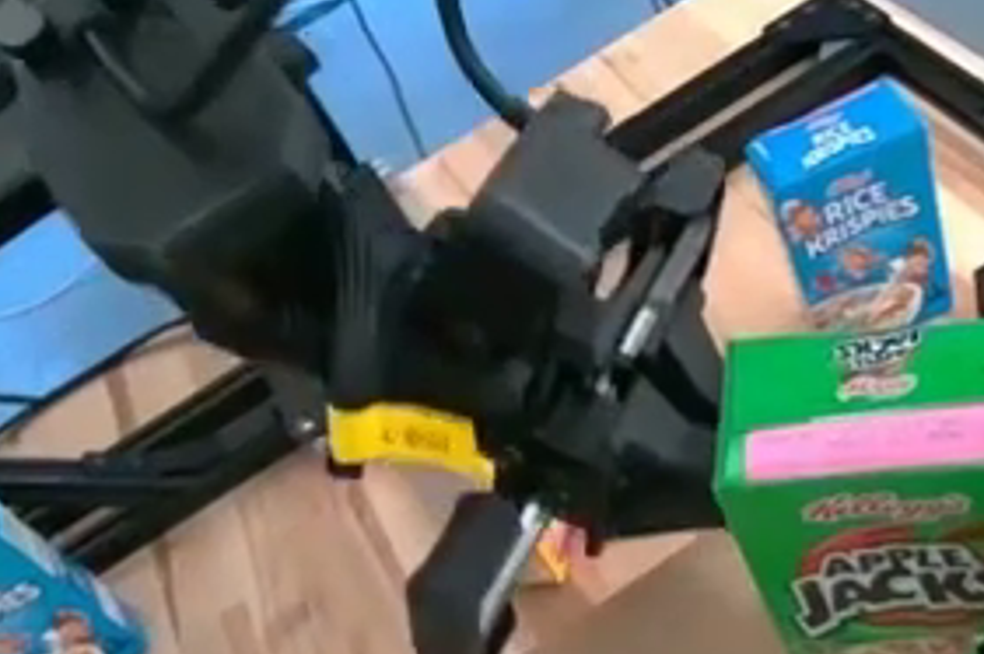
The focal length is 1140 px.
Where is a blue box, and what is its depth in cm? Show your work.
Location: (838, 162)
Edge pixels: (789, 245), (933, 189)
Apparent span = sqrt((933 - 789)^2 + (245 - 189)^2) = 155 px
Physical span: about 7.2 cm
Depth = focal length * physical span / apparent span = 1140 * 7.2 / 155 = 53.0 cm
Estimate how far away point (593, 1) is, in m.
2.635
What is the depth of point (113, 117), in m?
0.262
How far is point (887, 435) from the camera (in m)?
0.235
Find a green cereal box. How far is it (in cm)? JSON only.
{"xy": [894, 435], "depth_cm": 23.5}
